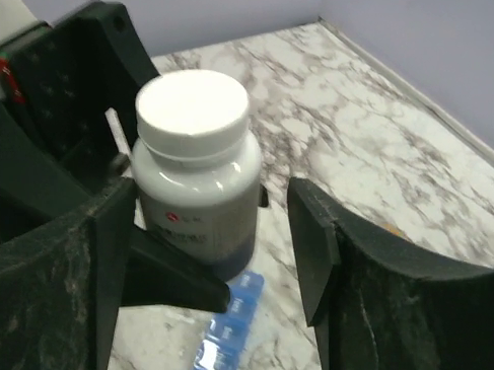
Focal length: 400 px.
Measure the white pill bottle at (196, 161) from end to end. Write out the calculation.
Actual span ≈ 7.1 cm
Opposite edges: (191, 254), (202, 70)
Apparent span = √((202 − 191)² + (254 − 70)²) = 184 px
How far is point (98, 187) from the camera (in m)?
0.199
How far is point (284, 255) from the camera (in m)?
0.487
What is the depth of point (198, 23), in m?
0.796
